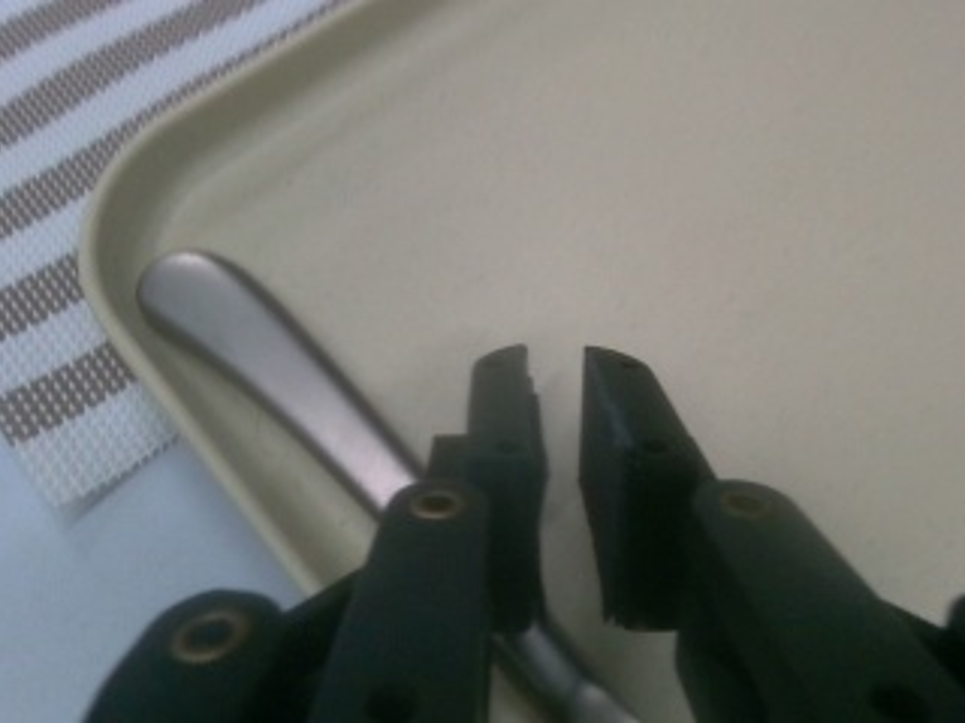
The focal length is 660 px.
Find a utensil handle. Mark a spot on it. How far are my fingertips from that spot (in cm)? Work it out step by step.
Where the fingertips would meet: pixel (547, 405), depth: about 11.4 cm
Utensil handle: pixel (260, 353), depth: about 12.1 cm
Ahead = object depth - fingertip depth = 12.1 - 11.4 = 0.7 cm
Right of the fingertips: about -5.2 cm
Down from the fingertips: about -0.9 cm
Straight-line distance = sqrt(ahead^2 + right^2 + down^2) = sqrt(0.7^2 + (-5.2)^2 + (-0.9)^2) = 5.3 cm
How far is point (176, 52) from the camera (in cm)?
15.6
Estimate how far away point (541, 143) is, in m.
0.144
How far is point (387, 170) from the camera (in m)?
0.140
